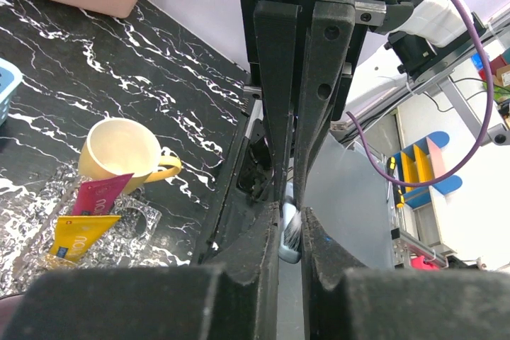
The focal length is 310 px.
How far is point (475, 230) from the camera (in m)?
2.290
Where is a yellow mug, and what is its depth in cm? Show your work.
Pixel: (122, 146)
Endpoints: (86, 138), (173, 176)
Apparent span = √((173 - 86)² + (176 - 138)²) = 95 px
Actual span ≈ 11.2 cm
Depth = focal length · actual span / apparent span = 310 · 11.2 / 95 = 36.5 cm
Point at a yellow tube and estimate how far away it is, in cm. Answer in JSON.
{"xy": [80, 230], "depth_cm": 27.3}
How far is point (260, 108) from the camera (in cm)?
74.8
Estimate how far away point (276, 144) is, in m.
0.191
